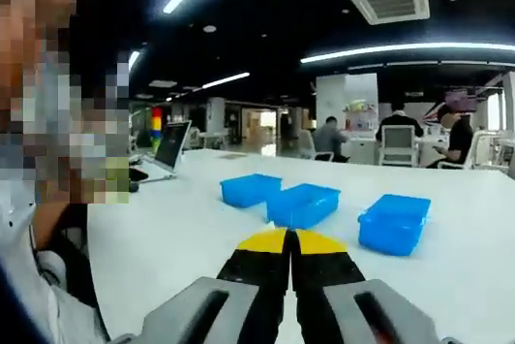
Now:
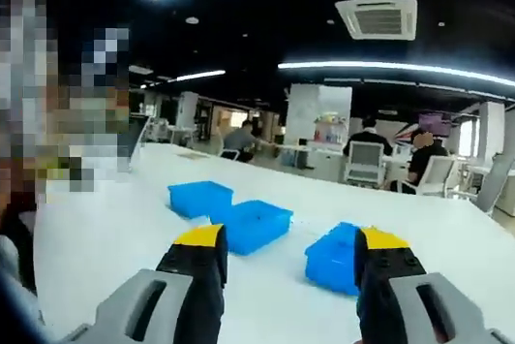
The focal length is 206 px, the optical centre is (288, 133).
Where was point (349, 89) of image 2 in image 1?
[374, 75]
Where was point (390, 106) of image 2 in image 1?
[416, 87]
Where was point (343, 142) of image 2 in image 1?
[374, 128]
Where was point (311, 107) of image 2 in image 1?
[338, 97]
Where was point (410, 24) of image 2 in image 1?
[423, 3]
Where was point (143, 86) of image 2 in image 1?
[169, 99]
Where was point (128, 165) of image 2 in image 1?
[172, 170]
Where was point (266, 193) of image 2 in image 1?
[310, 179]
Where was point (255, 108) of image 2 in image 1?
[283, 105]
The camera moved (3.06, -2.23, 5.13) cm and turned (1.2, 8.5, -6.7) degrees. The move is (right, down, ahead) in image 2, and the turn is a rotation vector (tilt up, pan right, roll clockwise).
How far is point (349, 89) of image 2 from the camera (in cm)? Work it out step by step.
In image 1: (374, 75)
Lens distortion: too large to triangulate
Depth by eye ≈ 411.7 cm
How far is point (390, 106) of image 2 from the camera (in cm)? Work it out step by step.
In image 1: (416, 87)
Lens distortion: too large to triangulate
Depth by eye ≈ 490.1 cm
